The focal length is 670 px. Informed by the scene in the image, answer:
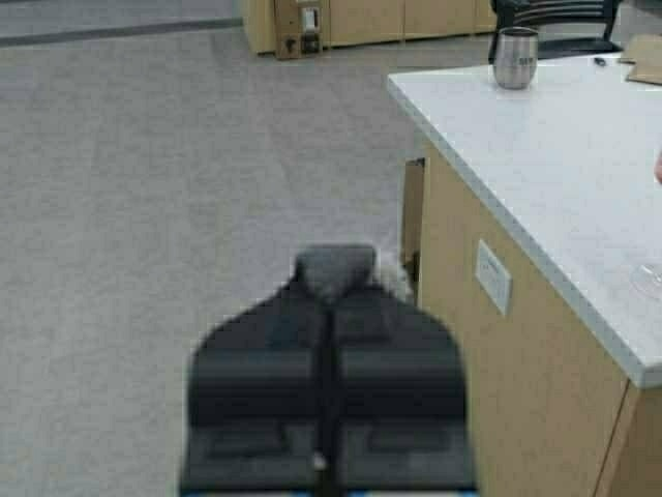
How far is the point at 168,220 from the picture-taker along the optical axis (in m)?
2.522

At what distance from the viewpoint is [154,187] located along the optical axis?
2.738 m

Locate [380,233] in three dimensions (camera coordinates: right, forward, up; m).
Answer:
(0.072, 2.408, 0.005)

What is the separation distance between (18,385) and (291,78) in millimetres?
2445

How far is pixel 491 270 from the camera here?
1014 millimetres

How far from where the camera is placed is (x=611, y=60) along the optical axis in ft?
4.745

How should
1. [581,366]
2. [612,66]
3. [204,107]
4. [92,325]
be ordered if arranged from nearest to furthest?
[581,366]
[612,66]
[92,325]
[204,107]

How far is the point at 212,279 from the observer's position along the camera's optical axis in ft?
7.231

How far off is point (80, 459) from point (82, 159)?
171.3 centimetres

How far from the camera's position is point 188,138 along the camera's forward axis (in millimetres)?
3136

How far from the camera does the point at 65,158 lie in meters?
2.985

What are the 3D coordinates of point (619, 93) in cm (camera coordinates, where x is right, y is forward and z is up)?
(50.0, 128.4, 27.3)

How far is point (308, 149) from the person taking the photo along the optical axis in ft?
9.854

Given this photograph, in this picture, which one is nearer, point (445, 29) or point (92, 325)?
point (92, 325)

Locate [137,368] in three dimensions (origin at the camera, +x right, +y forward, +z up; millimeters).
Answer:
(-623, 1865, -373)

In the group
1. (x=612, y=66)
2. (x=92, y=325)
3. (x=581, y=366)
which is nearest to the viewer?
(x=581, y=366)

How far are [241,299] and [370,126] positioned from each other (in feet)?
4.539

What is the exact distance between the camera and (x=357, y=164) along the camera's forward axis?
9.438 feet

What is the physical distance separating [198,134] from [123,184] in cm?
53.5

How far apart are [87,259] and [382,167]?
1.231 meters

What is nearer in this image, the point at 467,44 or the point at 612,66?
the point at 612,66

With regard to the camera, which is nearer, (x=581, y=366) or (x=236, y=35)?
(x=581, y=366)

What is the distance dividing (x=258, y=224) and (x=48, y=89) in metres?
2.006
